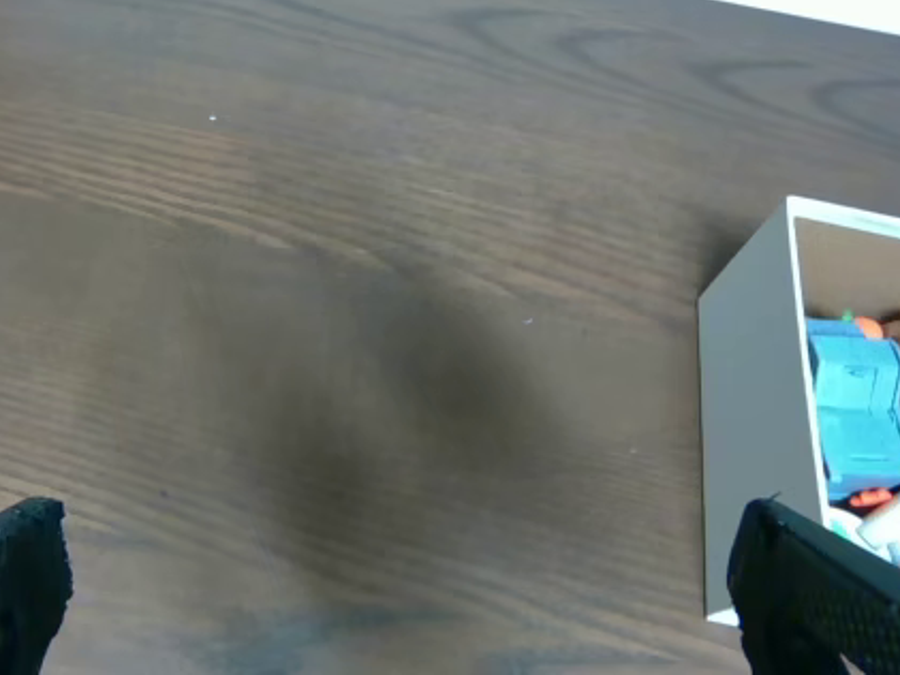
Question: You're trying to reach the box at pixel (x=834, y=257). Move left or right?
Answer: Relative to the gripper, the box at pixel (x=834, y=257) is on the right.

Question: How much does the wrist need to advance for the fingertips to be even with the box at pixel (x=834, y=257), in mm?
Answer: Only counting the approach direction, the box at pixel (x=834, y=257) is forward of the fingertip plane by 264 mm.

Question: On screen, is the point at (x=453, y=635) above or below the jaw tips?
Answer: The point at (x=453, y=635) appears below the jaw tips in the photo.

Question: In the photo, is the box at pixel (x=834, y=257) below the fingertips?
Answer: No.

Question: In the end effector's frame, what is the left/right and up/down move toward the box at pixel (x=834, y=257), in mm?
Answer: The sideways and vertical offset from the gripper's axis to the box at pixel (x=834, y=257) is 234 mm to the right and 71 mm down.

